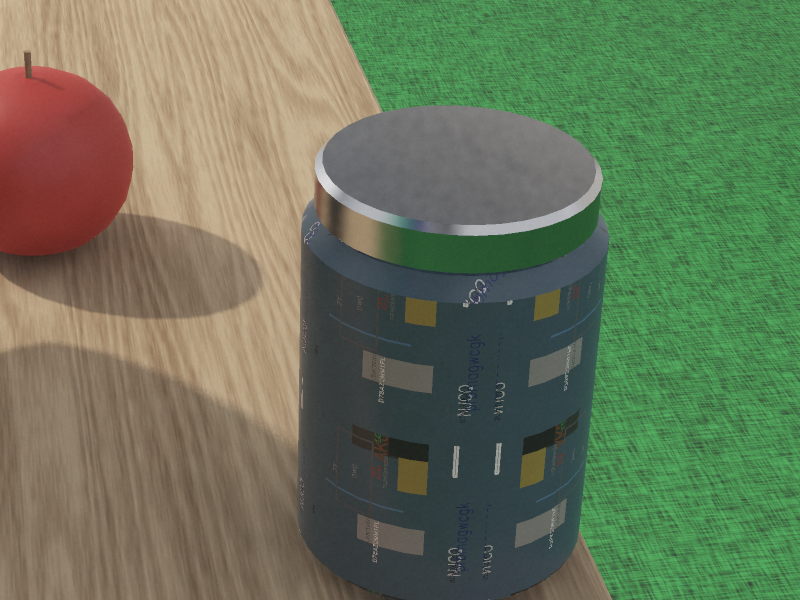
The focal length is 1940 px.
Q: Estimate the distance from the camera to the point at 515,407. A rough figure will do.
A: 52 cm
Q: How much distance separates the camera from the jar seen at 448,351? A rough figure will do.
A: 51 cm
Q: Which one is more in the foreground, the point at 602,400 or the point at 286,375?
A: The point at 286,375
